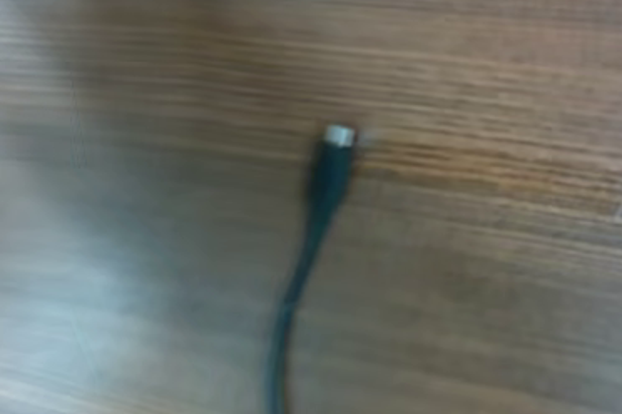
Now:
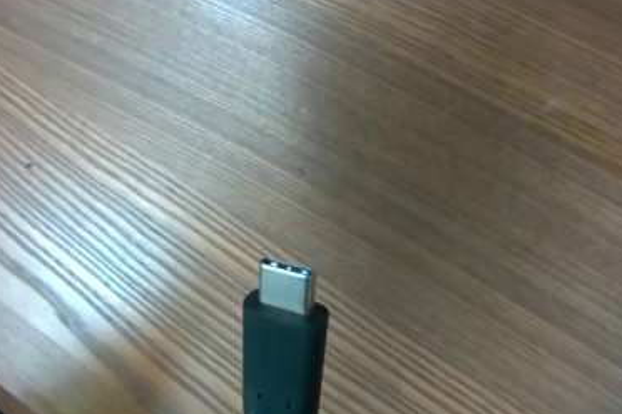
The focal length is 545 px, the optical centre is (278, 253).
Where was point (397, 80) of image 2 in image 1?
[181, 169]
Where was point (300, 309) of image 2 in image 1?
moved
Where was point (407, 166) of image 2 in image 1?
[239, 259]
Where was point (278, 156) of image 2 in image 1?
[101, 295]
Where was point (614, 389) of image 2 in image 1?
out of view
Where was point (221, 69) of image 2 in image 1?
out of view
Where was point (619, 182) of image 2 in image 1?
[482, 196]
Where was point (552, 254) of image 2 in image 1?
[443, 302]
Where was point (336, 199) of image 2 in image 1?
[184, 320]
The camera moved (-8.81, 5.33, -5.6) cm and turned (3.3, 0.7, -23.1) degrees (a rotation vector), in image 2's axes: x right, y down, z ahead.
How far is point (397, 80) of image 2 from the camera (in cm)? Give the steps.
Match in image 1: (181, 169)
Lens distortion: small
Without the rotation = (181, 169) rotated by (-3.3, -0.7, 23.1) degrees = (209, 168)
Parallax in x = 209 - 397 = -188 px
Pixels from centre = 209 - 278 = -69 px
Depth = (focal length * move right - pixels from centre * move ahead) / parallax = (545 * (-8.81) - (-69) * (-5.6)) / (-188) = (-4801.45 - 386.4) / (-188) = -5187.85 / (-188) = 27.6 cm
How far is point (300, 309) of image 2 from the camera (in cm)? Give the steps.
Match in image 1: it moved, so can't triangulate
Estimated depth: about 8.3 cm
